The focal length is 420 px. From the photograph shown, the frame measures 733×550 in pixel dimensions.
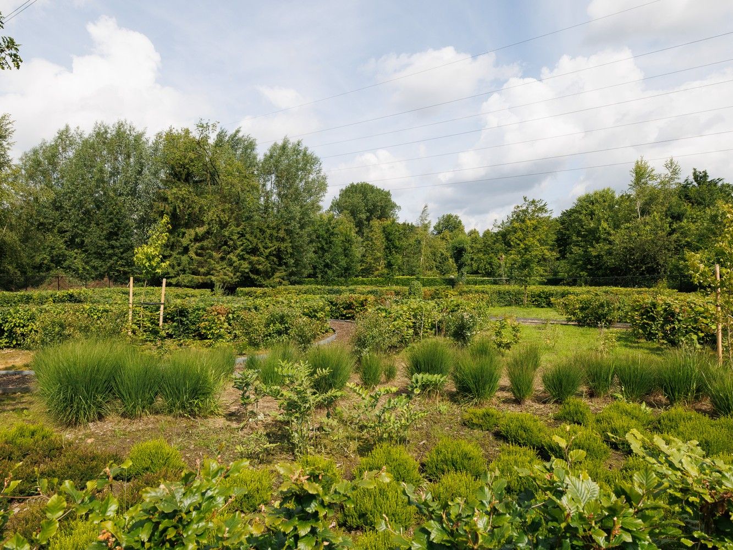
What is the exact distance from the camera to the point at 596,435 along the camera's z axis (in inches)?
153

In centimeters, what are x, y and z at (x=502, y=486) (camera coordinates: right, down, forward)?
(47, 73, 144)

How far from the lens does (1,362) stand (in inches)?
335

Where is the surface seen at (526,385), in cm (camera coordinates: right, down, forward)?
(200, 138, 522)

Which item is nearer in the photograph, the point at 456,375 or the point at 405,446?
the point at 405,446

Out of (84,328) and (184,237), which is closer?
(84,328)

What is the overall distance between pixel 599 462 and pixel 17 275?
32891mm

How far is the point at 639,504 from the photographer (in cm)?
140

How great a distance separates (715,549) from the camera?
170cm

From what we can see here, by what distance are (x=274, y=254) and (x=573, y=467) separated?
28284 mm

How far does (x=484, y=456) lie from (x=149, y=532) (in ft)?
10.5

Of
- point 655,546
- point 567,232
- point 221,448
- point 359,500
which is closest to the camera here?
point 655,546

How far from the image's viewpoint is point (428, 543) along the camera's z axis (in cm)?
133

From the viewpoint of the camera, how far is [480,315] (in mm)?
9037

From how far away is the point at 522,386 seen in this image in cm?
522

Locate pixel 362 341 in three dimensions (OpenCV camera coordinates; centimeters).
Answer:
(-8, 124, 776)

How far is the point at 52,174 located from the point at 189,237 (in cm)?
1731

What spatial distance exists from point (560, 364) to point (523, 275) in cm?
1468

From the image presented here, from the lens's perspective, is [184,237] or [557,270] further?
[557,270]

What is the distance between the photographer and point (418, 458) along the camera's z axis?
12.6 feet

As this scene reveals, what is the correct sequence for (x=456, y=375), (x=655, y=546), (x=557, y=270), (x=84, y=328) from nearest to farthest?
(x=655, y=546)
(x=456, y=375)
(x=84, y=328)
(x=557, y=270)

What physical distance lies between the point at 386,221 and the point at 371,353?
35.9 meters

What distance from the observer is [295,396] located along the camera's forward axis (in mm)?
3917
